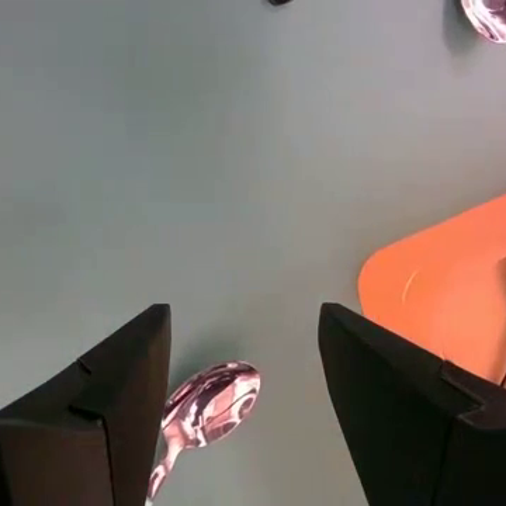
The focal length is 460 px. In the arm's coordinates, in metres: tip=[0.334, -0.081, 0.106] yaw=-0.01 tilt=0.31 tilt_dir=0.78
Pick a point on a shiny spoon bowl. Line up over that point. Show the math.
Shiny spoon bowl: at (208, 398)
Spot straight below the gripper: (184, 258)
Offset right in the image ≈ 0.010 m
Offset up in the image ≈ -0.066 m
Image right, in the arm's axes = (cos(yaw), sin(yaw)) = (cos(-0.01), sin(-0.01)) = (1.000, -0.010)
Image up, in the arm's axes = (-sin(yaw), cos(yaw)) = (0.010, 1.000)
Move = offset right × image right + offset up × image up = 0.010 × (1.000, -0.010) + (-0.066) × (0.010, 1.000) = (0.009, -0.066) m
Goal = tip + move = (0.334, -0.081) + (0.009, -0.066) = (0.343, -0.147) m
Distance to move = √(0.009² + (-0.066)²) = 0.067 m
Lined up before moving (within 0.02 m)? 0.067 ≥ 0.02, so no
